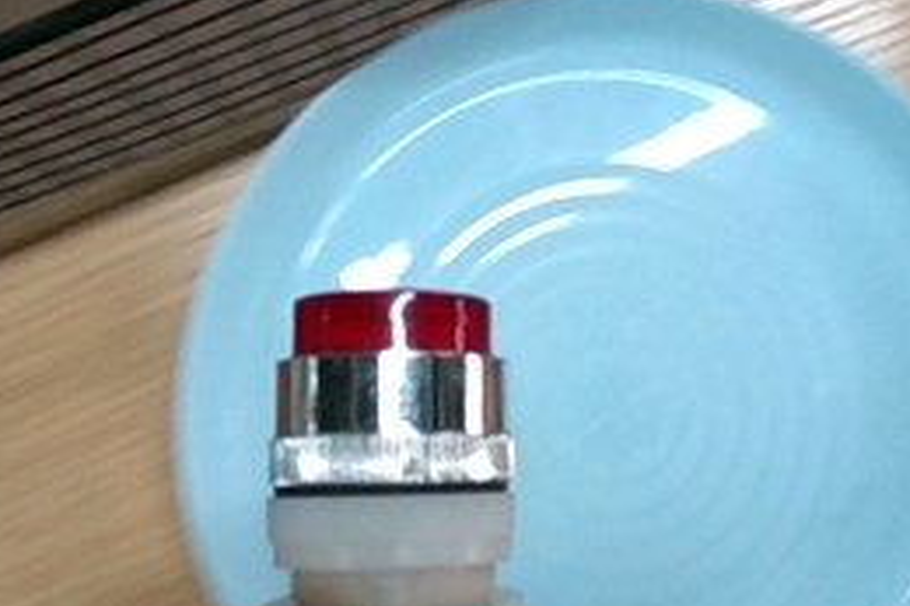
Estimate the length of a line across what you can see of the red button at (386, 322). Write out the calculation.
Real size ~ 2.2 cm
Edges: (295, 322), (488, 322)
Size in pixels = 488 - 295 = 193 px
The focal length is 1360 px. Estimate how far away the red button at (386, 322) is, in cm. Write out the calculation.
Distance from the camera = focal length * real size / size in pixels = 1360 * 2.2 / 193 = 15.5 cm
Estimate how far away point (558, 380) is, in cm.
30.0
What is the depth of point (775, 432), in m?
0.301
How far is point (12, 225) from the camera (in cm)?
30.6
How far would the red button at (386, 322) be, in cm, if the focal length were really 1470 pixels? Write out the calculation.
Distance from the camera = focal length * real size / size in pixels = 1470 * 2.2 / 193 = 16.8 cm
